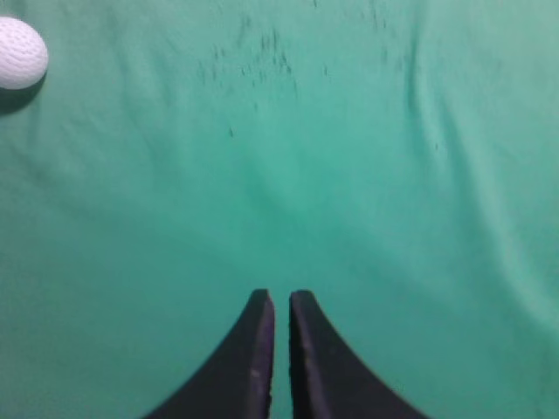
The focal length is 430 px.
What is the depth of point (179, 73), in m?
0.267
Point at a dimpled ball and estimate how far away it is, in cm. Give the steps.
Position in the image: (24, 54)
Endpoints: (24, 23), (24, 88)
Size in the image = 88 − 23 = 65 px
Physical size ≈ 3.9 cm
Distance = focal length × physical size ÷ size in the image = 430 × 3.9 ÷ 65 = 25.8 cm
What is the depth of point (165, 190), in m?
0.261
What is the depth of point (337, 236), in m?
0.250
